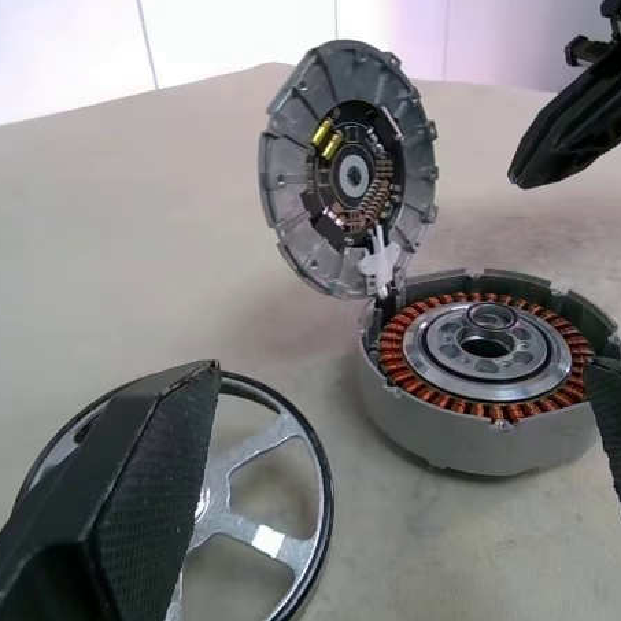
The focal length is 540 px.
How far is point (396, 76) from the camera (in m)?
0.194
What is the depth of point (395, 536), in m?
0.154
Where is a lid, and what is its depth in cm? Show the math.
Pixel: (348, 172)
Opposite edges: (348, 41), (348, 298)
Size in pixels = 298 − 41 = 257 px
Physical size ≈ 8.5 cm
Distance from the camera = focal length × physical size ÷ size in pixels = 540 × 8.5 ÷ 257 = 17.9 cm
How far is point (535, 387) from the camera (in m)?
0.171
